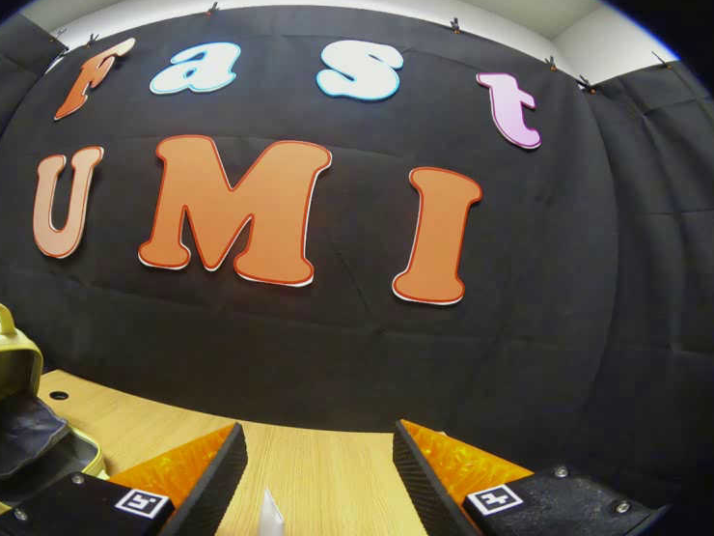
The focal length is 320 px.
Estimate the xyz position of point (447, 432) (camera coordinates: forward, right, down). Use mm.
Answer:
(648, 240, 449)

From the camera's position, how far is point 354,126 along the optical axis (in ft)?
1.884

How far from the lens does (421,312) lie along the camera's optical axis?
60.5 centimetres

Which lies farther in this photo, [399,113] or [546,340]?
[546,340]

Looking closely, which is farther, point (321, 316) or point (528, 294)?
point (528, 294)

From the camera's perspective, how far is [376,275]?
1.923ft

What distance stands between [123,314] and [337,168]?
1.843 feet

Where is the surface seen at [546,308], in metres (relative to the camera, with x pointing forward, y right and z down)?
(0.652, 0.468, 0.100)

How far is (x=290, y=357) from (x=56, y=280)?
0.611 metres

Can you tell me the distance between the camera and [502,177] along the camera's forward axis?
0.627 meters

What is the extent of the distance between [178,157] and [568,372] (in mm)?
1124

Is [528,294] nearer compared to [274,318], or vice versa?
[274,318]

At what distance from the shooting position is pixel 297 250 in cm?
55.7

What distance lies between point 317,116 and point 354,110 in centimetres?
7.8

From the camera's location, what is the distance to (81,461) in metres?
0.244

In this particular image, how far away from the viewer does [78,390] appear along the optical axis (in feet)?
1.532

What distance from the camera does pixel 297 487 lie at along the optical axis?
39.6cm

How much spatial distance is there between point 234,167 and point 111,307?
432 millimetres

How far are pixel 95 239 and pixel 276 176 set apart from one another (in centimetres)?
43.0

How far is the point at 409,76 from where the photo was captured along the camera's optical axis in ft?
1.934

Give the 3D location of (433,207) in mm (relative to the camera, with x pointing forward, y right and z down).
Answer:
(599, 155, -138)
